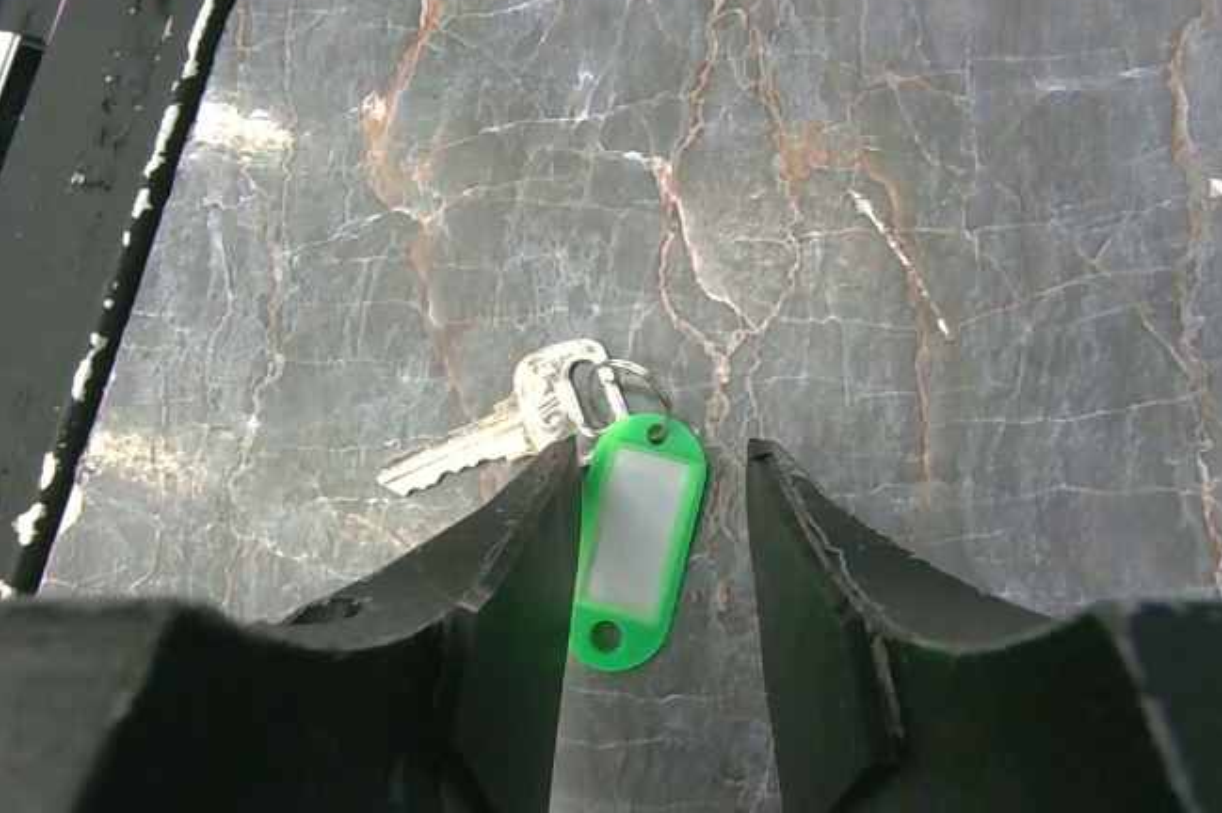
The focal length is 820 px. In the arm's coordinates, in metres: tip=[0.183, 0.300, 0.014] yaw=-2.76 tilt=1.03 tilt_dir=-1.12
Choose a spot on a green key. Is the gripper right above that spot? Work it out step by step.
Green key: at (633, 541)
Going straight down, the gripper lands at: (664, 456)
Error right in the image ~ -0.005 m
Error up in the image ~ -0.016 m
Image right, in the arm's axes = (cos(yaw), sin(yaw)) = (cos(-2.76), sin(-2.76)) = (-0.928, -0.372)
Image up, in the arm's axes = (-sin(yaw), cos(yaw)) = (0.372, -0.928)
Move = error right * image right + error up * image up = -0.005 * (-0.928, -0.372) + (-0.016) * (0.372, -0.928) = (-0.001, 0.017) m
Goal = tip + move = (0.183, 0.300) + (-0.001, 0.017) = (0.182, 0.317) m
Length of the move = sqrt((-0.001)**2 + 0.017**2) = 0.017 m
Lined up (within 0.02 m)? 0.017 < 0.02, so yes
